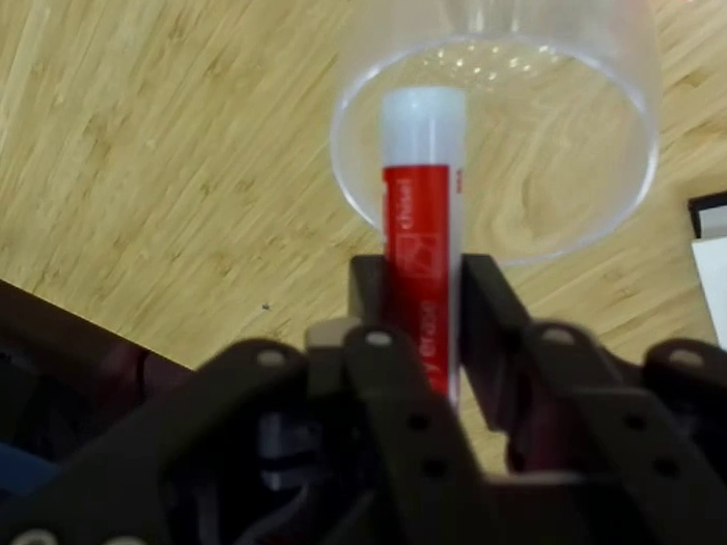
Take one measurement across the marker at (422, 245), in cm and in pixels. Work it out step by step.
True size ≈ 1.6 cm
Edges: (386, 245), (460, 245)
Size in the image = 460 - 386 = 74 px
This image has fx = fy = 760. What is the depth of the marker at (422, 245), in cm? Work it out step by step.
Depth = focal length * true size / size in the image = 760 * 1.6 / 74 = 16.4 cm
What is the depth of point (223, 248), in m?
0.471
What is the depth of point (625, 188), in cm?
19.2
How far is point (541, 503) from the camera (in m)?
0.092
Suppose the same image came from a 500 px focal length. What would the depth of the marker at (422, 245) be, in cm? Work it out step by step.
Depth = focal length * true size / size in the image = 500 * 1.6 / 74 = 10.8 cm
